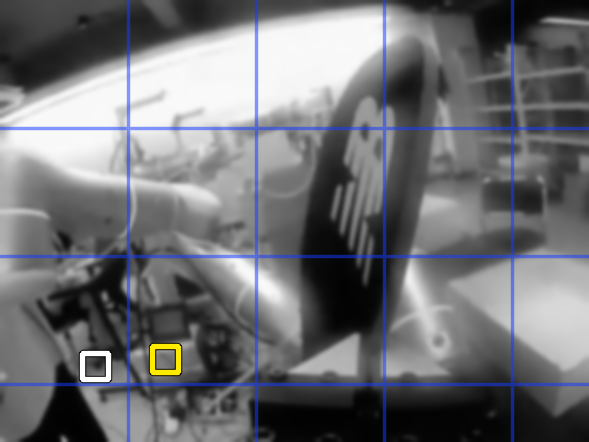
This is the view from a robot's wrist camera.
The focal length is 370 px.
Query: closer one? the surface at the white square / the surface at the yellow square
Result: The surface at the yellow square.
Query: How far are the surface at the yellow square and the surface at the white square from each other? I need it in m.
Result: 1.1 m.
